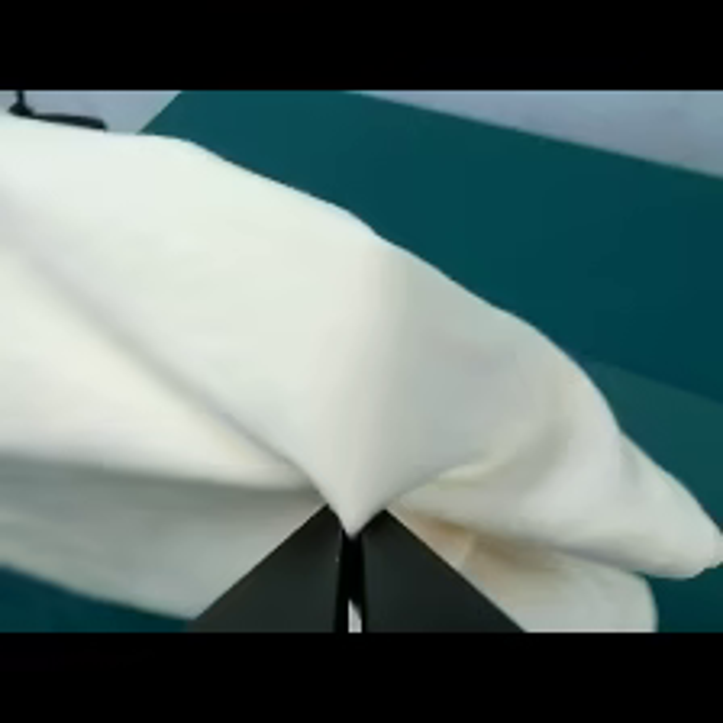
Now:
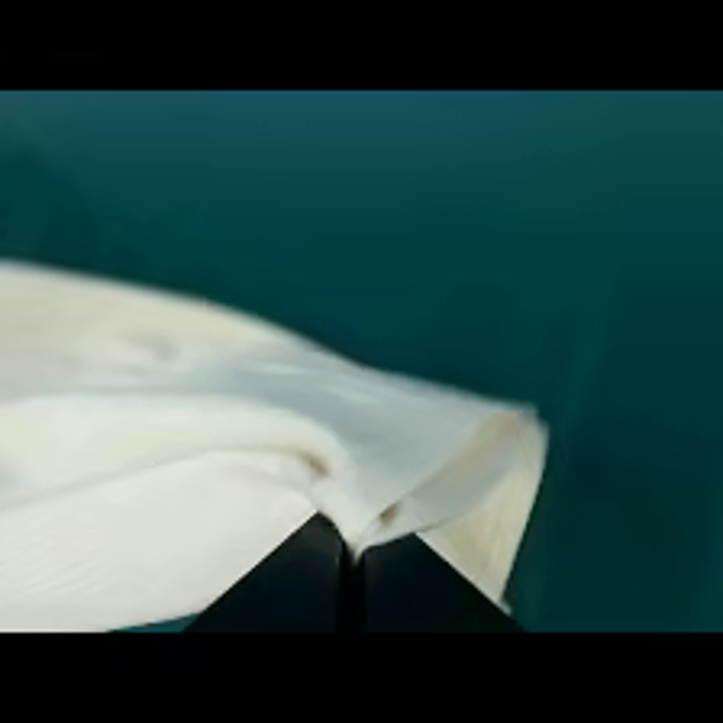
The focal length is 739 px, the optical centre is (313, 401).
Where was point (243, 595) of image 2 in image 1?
on the gripper
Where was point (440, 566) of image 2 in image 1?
on the gripper
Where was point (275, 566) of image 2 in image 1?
on the gripper
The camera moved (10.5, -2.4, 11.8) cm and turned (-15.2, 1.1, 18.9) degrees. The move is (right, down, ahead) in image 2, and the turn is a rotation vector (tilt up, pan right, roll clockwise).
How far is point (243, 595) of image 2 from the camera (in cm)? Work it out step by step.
Same point in image 1: it moves with the camera, so can't triangulate
Depth ≈ 11.5 cm
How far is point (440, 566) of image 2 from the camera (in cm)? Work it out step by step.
Same point in image 1: it moves with the camera, so can't triangulate
Depth ≈ 12.6 cm
